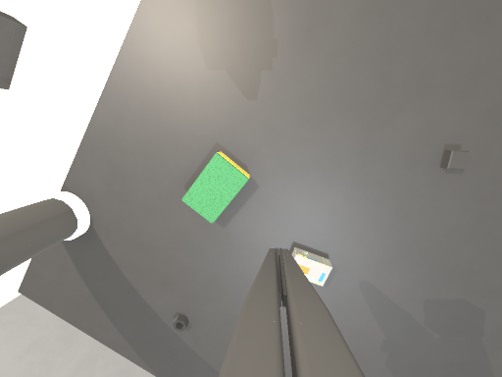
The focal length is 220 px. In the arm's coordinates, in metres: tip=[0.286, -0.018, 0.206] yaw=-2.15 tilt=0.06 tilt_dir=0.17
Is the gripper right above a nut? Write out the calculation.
Nut: pixel (180, 323)
Going straight down, the gripper lands at: (276, 180)
Error right in the image ≈ -0.180 m
Error up in the image ≈ -0.303 m
Image right, in the arm's axes = (cos(yaw), sin(yaw)) = (cos(-2.15), sin(-2.15)) = (-0.547, -0.837)
Image up, in the arm's axes = (-sin(yaw), cos(yaw)) = (0.837, -0.547)
Move = error right * image right + error up * image up = -0.180 * (-0.547, -0.837) + (-0.303) * (0.837, -0.547) = (-0.155, 0.316) m
New position = tip + move = (0.286, -0.018) + (-0.155, 0.316) = (0.131, 0.298) m
Distance to move = sqrt((-0.155)^2 + 0.316^2) = 0.352 m
Lined up (within 0.02 m)? 0.352 >= 0.02, so no
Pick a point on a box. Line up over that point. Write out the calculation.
Box: pixel (313, 266)
Going straight down, the gripper lands at: (276, 180)
Error right in the image ≈ 0.066 m
Error up in the image ≈ -0.135 m
Image right, in the arm's axes = (cos(yaw), sin(yaw)) = (cos(-2.15), sin(-2.15)) = (-0.547, -0.837)
Image up, in the arm's axes = (-sin(yaw), cos(yaw)) = (0.837, -0.547)
Move = error right * image right + error up * image up = 0.066 * (-0.547, -0.837) + (-0.135) * (0.837, -0.547) = (-0.149, 0.019) m
New position = tip + move = (0.286, -0.018) + (-0.149, 0.019) = (0.137, 0.001) m
Distance to move = sqrt((-0.149)^2 + 0.019^2) = 0.150 m
Lined up before the move (within 0.02 m)? 0.150 >= 0.02, so no
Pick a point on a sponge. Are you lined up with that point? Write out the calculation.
Sponge: pixel (216, 187)
Going straight down, the gripper lands at: (276, 180)
Error right in the image ≈ -0.091 m
Error up in the image ≈ -0.007 m
Image right, in the arm's axes = (cos(yaw), sin(yaw)) = (cos(-2.15), sin(-2.15)) = (-0.547, -0.837)
Image up, in the arm's axes = (-sin(yaw), cos(yaw)) = (0.837, -0.547)
Move = error right * image right + error up * image up = -0.091 * (-0.547, -0.837) + (-0.007) * (0.837, -0.547) = (0.044, 0.080) m
New position = tip + move = (0.286, -0.018) + (0.044, 0.080) = (0.330, 0.062) m
Distance to move = sqrt(0.044^2 + 0.080^2) = 0.091 m
Lined up (within 0.02 m)? 0.091 >= 0.02, so no
